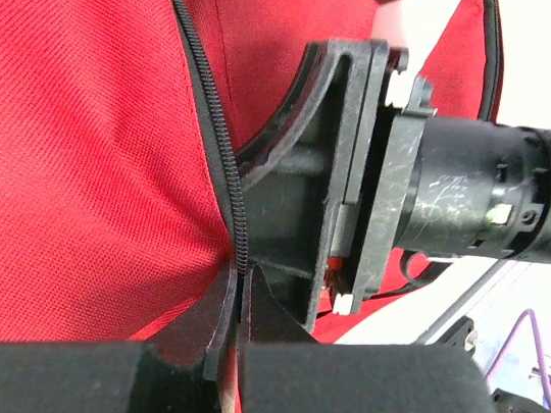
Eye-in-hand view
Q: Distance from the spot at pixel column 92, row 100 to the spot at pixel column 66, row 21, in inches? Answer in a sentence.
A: The distance from the spot at pixel column 66, row 21 to the spot at pixel column 92, row 100 is 0.8 inches.
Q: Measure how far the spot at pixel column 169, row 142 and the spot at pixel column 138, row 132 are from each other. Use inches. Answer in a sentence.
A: The distance of the spot at pixel column 169, row 142 from the spot at pixel column 138, row 132 is about 0.4 inches.
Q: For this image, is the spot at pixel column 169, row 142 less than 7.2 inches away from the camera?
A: yes
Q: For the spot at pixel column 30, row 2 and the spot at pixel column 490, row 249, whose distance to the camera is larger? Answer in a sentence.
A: Ranking the spot at pixel column 30, row 2 and the spot at pixel column 490, row 249 by depth, the farther comes out as the spot at pixel column 490, row 249.
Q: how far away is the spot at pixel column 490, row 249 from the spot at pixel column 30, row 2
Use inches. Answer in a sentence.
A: The Euclidean distance from the spot at pixel column 30, row 2 to the spot at pixel column 490, row 249 measures 6.6 inches.
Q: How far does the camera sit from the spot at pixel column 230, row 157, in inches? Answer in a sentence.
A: The z-distance from the camera to the spot at pixel column 230, row 157 is 5.0 inches.
